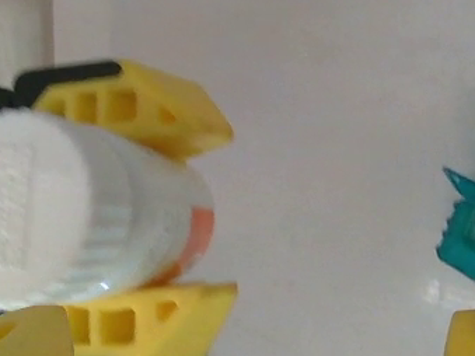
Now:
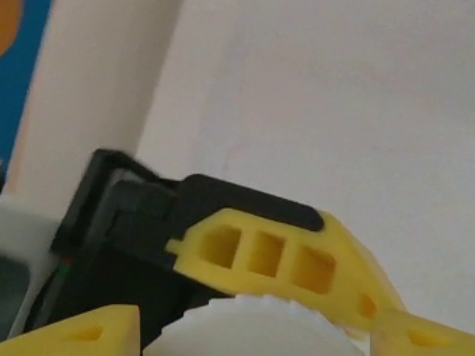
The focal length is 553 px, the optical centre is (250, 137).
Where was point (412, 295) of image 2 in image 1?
[324, 140]
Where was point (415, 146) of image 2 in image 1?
[287, 15]
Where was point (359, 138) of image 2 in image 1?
[241, 29]
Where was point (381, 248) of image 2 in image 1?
[288, 114]
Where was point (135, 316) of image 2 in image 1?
on the gripper
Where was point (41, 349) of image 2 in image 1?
on the gripper
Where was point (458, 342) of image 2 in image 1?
on the gripper
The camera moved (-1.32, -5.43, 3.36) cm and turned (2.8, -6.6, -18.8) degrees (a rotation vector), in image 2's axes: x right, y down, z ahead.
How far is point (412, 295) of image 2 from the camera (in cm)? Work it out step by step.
In image 1: (324, 140)
Lens distortion: small
With the camera's turn undone = (324, 140) rotated by (-2.8, 6.6, 18.8) degrees = (380, 202)
Shift in y = 202 - 295 = -93 px
Pixels from centre = 202 - 137 = 65 px
Depth = (focal length × move down - pixels from centre × move ahead) / shift = (553 × (-5.43) - 65 × 3.36) / (-93) = (-3002.79 - 218.4) / (-93) = -3221.19 / (-93) = 34.6 cm
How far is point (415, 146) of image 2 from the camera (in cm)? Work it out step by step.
In image 1: (287, 15)
Lens distortion: small
With the camera's turn undone = (287, 15) rotated by (-2.8, 6.6, 18.8) degrees = (384, 70)
Shift in y = 70 - 146 = -76 px
Pixels from centre = 70 - 137 = -67 px
Depth = (focal length × move down - pixels from centre × move ahead) / shift = (553 × (-5.43) - (-67) × 3.36) / (-76) = (-3002.79 - (-225.12)) / (-76) = -2777.67 / (-76) = 36.5 cm
